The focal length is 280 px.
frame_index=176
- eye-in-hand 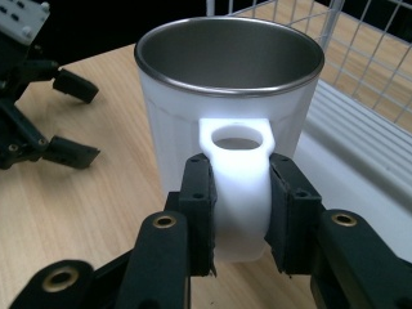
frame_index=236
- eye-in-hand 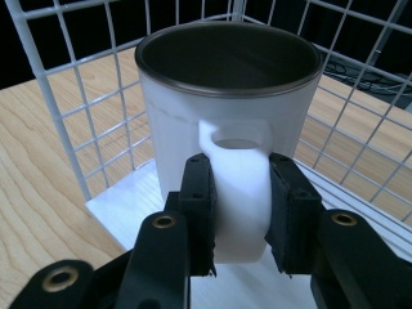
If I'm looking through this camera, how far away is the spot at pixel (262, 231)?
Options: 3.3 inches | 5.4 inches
3.3 inches
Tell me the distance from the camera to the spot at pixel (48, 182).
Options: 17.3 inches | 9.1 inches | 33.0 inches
9.1 inches
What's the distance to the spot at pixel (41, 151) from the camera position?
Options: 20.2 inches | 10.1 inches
10.1 inches
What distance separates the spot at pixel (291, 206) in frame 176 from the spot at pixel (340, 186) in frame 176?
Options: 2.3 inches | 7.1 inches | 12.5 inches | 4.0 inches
7.1 inches
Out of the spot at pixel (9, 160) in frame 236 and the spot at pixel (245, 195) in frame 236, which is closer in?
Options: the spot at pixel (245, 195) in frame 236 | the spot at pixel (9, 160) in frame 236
the spot at pixel (245, 195) in frame 236
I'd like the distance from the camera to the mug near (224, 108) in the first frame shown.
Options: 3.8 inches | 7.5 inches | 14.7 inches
3.8 inches
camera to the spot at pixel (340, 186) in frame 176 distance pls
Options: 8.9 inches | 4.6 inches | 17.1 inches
8.9 inches
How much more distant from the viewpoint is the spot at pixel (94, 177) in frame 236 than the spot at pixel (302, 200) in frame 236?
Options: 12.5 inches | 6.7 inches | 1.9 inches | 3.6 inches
6.7 inches
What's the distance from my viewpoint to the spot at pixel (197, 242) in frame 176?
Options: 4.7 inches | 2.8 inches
2.8 inches
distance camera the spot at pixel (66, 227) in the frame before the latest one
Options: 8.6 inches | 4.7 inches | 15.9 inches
8.6 inches
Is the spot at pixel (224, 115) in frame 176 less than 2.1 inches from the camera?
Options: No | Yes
No
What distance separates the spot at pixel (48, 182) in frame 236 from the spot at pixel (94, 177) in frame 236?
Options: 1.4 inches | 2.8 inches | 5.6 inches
1.4 inches
